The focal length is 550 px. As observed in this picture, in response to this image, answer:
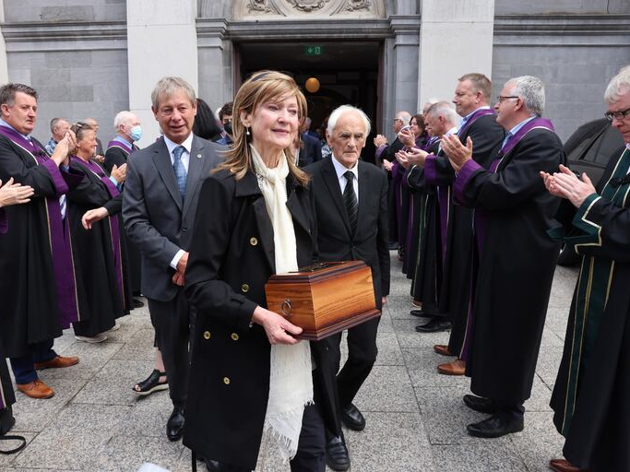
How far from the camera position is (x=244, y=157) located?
2.15 meters

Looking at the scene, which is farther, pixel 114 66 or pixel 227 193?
pixel 114 66

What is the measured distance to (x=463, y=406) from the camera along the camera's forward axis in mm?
4000

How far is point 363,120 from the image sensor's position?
3415 millimetres

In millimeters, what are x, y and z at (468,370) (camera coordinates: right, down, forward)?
(1007, 884, 3678)

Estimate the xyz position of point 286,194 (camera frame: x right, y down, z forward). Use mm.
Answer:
(-113, -165, 2177)

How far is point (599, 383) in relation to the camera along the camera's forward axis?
2.64 metres

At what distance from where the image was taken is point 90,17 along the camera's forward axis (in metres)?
10.3

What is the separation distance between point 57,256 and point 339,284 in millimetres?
3451

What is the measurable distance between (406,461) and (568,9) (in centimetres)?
953

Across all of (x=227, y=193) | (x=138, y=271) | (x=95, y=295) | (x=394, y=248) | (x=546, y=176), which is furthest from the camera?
(x=394, y=248)

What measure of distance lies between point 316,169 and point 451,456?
1900mm

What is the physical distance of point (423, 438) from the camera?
353cm

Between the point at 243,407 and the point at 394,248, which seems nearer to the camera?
the point at 243,407

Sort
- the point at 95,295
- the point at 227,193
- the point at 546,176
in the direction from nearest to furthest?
1. the point at 227,193
2. the point at 546,176
3. the point at 95,295

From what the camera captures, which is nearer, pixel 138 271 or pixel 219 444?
pixel 219 444

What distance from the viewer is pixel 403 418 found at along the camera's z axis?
3.78m

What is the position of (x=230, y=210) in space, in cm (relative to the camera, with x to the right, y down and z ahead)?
(-32, -9, 205)

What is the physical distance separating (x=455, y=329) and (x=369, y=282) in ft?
7.49

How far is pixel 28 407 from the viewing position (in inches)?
155

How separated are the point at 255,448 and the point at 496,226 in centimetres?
216

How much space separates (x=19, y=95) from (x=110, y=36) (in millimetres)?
6946

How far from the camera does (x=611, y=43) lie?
10010 mm
